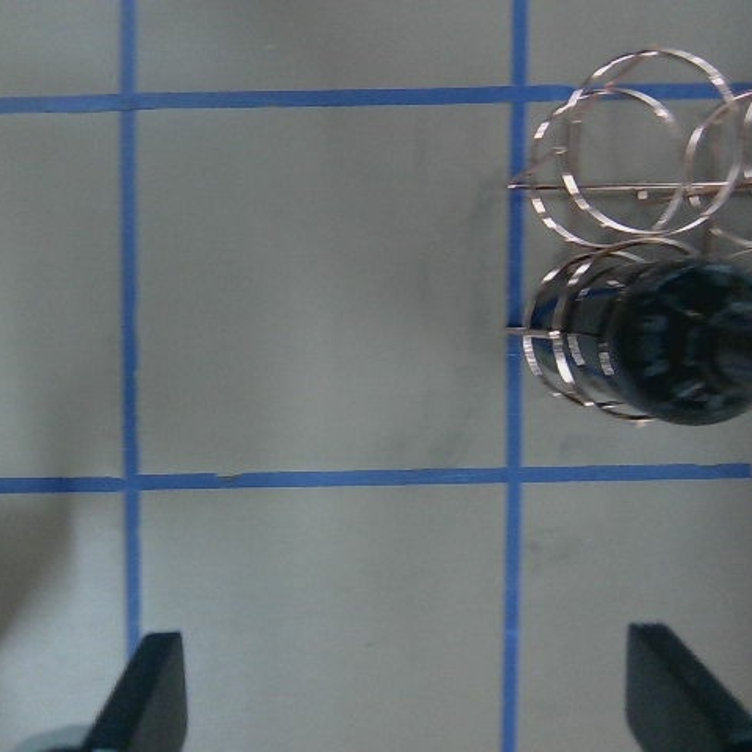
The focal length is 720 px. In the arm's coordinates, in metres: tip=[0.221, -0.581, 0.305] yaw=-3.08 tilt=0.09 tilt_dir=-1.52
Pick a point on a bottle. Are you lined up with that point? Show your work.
Bottle: pixel (690, 340)
Spot straight below the gripper: (367, 466)
Error right in the image ≈ 0.120 m
Error up in the image ≈ 0.070 m
Image right, in the arm's axes = (cos(yaw), sin(yaw)) = (cos(-3.08), sin(-3.08)) = (-0.998, -0.062)
Image up, in the arm's axes = (-sin(yaw), cos(yaw)) = (0.062, -0.998)
Move = error right × image right + error up × image up = 0.120 × (-0.998, -0.062) + 0.070 × (0.062, -0.998) = (-0.115, -0.077) m
New position = tip + move = (0.221, -0.581) + (-0.115, -0.077) = (0.106, -0.658) m
Length of the move = √((-0.115)² + (-0.077)²) = 0.138 m
Lined up (within 0.02 m)? 0.138 ≥ 0.02, so no
